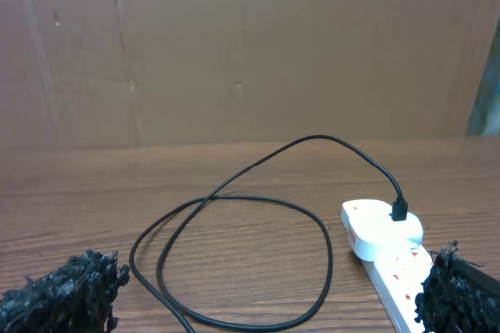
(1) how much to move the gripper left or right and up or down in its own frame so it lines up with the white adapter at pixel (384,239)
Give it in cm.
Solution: 10.3 centimetres right and 13.2 centimetres down
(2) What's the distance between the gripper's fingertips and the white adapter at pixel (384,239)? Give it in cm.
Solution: 24.1 centimetres
